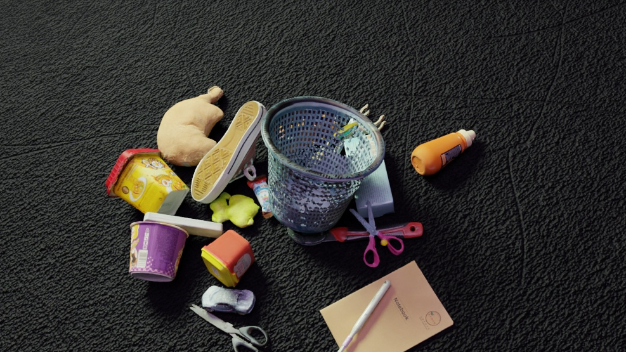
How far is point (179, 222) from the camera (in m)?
1.14
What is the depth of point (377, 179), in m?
1.17
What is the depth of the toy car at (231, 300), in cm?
111.4
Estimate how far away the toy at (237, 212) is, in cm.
120.1
